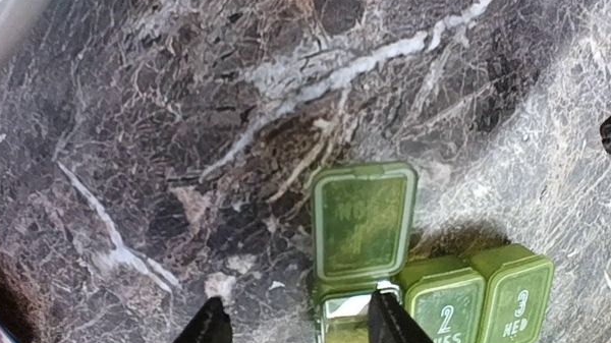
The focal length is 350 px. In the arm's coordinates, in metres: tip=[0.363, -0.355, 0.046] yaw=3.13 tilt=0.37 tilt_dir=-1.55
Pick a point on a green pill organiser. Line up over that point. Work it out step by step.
Green pill organiser: at (364, 204)
Going straight down, the gripper lands at: (301, 268)
Offset right in the picture ≈ 0.017 m
Offset up in the picture ≈ 0.033 m
Picture right, in the arm's axes = (cos(yaw), sin(yaw)) = (cos(3.13), sin(3.13)) = (-1.000, 0.012)
Picture up, in the arm's axes = (-sin(yaw), cos(yaw)) = (-0.012, -1.000)
Move = offset right × picture right + offset up × picture up = 0.017 × (-1.000, 0.012) + 0.033 × (-0.012, -1.000) = (-0.017, -0.033) m
Goal = tip + move = (0.363, -0.355) + (-0.017, -0.033) = (0.346, -0.388) m
Length of the move = √((-0.017)² + (-0.033)²) = 0.037 m
Already lined up (within 0.02 m)? 0.037 ≥ 0.02, so no
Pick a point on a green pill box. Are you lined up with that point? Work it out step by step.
Green pill box: at (517, 275)
Going straight down, the gripper lands at: (301, 268)
Offset right in the picture ≈ 0.073 m
Offset up in the picture ≈ 0.002 m
Picture right, in the arm's axes = (cos(yaw), sin(yaw)) = (cos(3.13), sin(3.13)) = (-1.000, 0.012)
Picture up, in the arm's axes = (-sin(yaw), cos(yaw)) = (-0.012, -1.000)
Move = offset right × picture right + offset up × picture up = 0.073 × (-1.000, 0.012) + 0.002 × (-0.012, -1.000) = (-0.073, -0.001) m
Goal = tip + move = (0.363, -0.355) + (-0.073, -0.001) = (0.290, -0.356) m
Length of the move = √((-0.073)² + (-0.001)²) = 0.073 m
Lined up (within 0.02 m)? 0.073 ≥ 0.02, so no
